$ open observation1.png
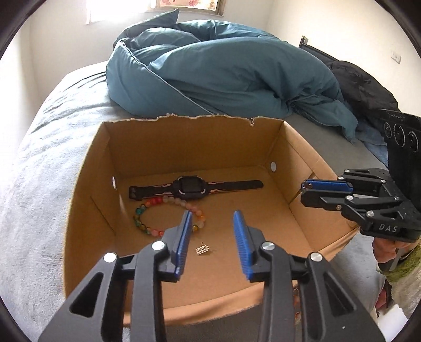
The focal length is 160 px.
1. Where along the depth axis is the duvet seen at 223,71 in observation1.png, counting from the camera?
34.6 centimetres
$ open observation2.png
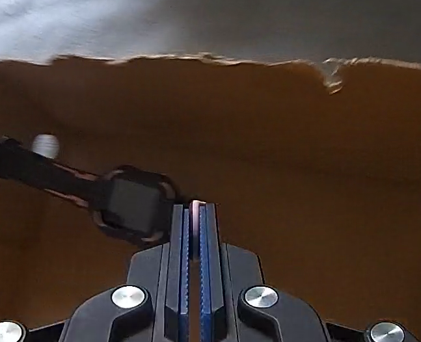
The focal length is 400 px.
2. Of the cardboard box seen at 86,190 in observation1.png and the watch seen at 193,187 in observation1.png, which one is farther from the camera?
the watch
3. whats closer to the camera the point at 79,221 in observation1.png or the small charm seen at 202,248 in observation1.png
the point at 79,221 in observation1.png
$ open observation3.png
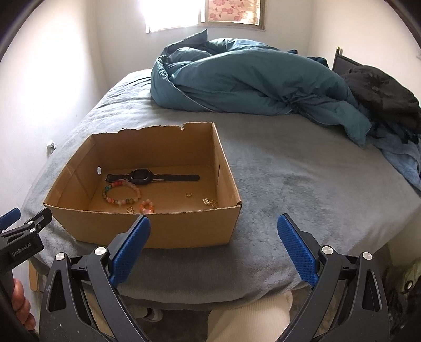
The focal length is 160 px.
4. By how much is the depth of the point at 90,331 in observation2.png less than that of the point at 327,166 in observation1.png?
11.7 centimetres
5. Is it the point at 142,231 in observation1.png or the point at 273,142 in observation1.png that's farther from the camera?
the point at 273,142 in observation1.png
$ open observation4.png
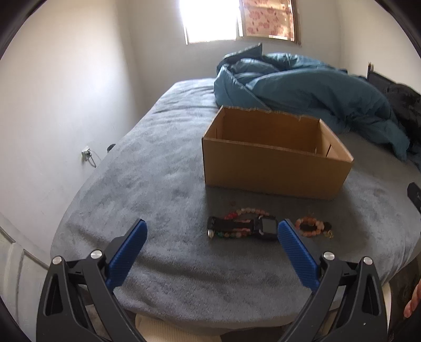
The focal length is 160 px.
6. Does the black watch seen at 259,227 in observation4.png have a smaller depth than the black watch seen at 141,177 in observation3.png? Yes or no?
yes
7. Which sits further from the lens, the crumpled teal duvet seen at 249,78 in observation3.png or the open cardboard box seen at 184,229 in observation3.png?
the crumpled teal duvet
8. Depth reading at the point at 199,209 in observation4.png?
29.6 centimetres
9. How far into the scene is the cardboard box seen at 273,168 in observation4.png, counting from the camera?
27.5 centimetres
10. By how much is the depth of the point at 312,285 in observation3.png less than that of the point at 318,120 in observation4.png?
32.2 centimetres
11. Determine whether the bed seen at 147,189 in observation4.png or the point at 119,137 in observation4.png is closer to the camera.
the bed seen at 147,189 in observation4.png
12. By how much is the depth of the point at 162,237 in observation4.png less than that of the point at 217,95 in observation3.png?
33.6 centimetres
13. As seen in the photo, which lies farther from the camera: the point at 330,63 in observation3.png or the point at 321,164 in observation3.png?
the point at 330,63 in observation3.png
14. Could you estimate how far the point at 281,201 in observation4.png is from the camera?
30.1 centimetres
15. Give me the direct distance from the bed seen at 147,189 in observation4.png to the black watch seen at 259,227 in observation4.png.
24.5 centimetres
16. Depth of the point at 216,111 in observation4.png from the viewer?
72.1 centimetres
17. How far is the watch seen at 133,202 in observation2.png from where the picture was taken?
23.4 centimetres
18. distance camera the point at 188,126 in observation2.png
23.1 centimetres
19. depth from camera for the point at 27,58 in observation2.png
38.4 centimetres
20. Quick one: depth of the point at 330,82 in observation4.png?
43.2 centimetres
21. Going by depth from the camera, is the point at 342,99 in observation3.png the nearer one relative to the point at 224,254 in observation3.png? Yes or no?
no
